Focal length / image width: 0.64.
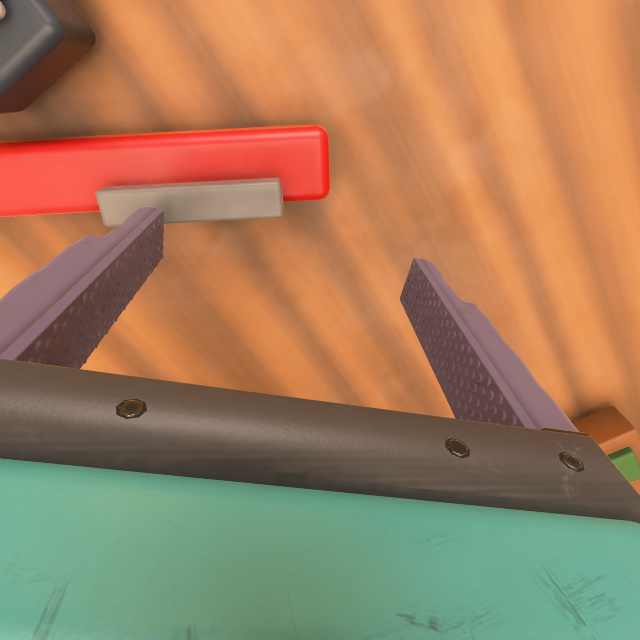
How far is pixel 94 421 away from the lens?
66 millimetres

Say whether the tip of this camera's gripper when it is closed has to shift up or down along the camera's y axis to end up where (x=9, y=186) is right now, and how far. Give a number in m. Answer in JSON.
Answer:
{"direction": "up", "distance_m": 0.036}

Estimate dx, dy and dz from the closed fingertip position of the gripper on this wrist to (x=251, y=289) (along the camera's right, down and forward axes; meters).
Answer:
(-0.029, 0.011, 0.062)

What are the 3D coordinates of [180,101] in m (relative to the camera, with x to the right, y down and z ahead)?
(-0.072, -0.112, 0.215)

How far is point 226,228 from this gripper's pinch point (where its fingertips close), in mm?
63

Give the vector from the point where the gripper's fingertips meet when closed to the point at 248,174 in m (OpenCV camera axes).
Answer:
(-0.021, -0.043, 0.005)

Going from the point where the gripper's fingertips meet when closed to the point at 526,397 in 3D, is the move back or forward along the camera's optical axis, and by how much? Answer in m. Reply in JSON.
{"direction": "back", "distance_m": 0.088}

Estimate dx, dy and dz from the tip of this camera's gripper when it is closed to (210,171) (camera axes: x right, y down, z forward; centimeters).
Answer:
(-4.0, -4.4, 0.4)

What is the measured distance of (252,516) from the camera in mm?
57

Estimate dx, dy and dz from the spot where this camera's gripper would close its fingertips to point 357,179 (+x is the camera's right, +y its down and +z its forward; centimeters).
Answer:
(3.6, -4.9, 3.1)

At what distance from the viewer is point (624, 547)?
0.215 feet

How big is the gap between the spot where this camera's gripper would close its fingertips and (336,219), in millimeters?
57

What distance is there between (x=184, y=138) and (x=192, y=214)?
0.04m

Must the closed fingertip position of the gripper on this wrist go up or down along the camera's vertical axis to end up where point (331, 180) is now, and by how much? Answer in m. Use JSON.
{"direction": "up", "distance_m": 0.048}

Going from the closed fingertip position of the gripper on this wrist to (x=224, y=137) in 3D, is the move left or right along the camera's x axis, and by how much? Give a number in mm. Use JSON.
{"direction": "left", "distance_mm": 32}

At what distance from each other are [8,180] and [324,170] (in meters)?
0.16

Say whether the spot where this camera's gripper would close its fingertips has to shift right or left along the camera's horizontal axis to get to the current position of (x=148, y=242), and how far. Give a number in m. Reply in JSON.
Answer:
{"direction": "left", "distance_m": 0.056}

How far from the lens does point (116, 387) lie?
73 mm

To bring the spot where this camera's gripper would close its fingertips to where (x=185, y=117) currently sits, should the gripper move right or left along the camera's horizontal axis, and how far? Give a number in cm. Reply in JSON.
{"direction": "left", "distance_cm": 5.6}
